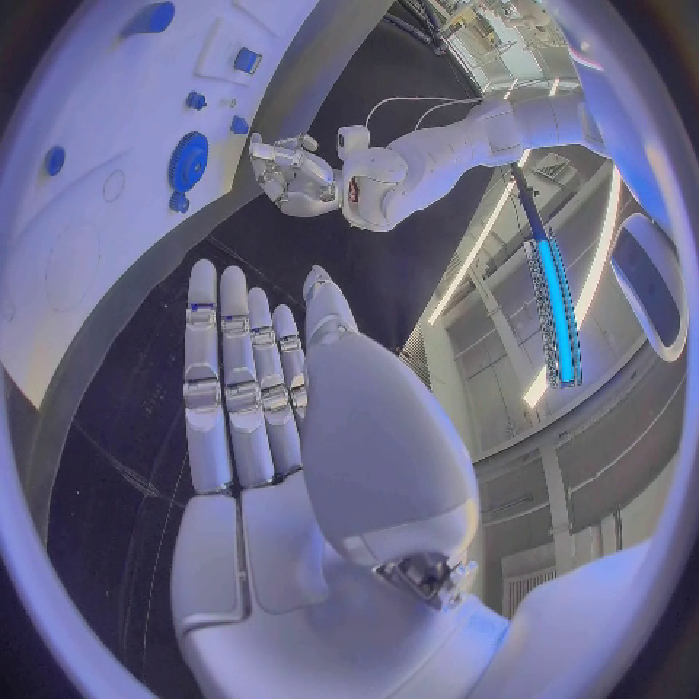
Guess how far pixel x=409, y=321 is from the lens.
[A] 295.9 centimetres
[B] 64.8 centimetres
[C] 138.4 centimetres
Answer: C
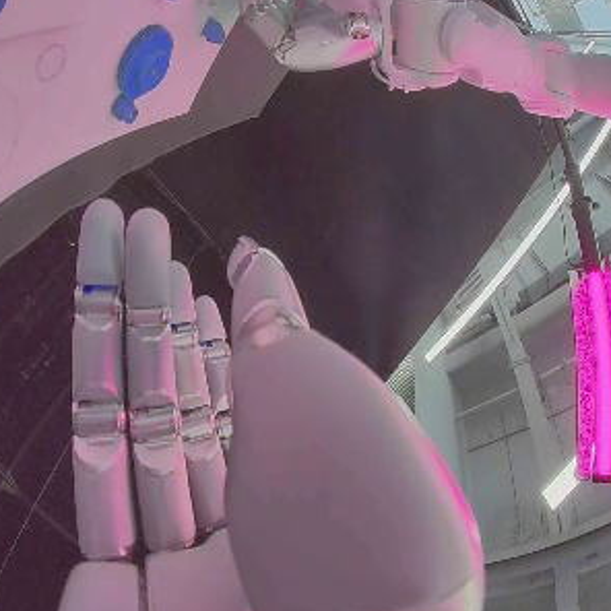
Guess how far pixel x=366, y=151 is from the lens.
[A] 51.9 centimetres
[B] 109.9 centimetres
[C] 75.5 centimetres
Answer: B
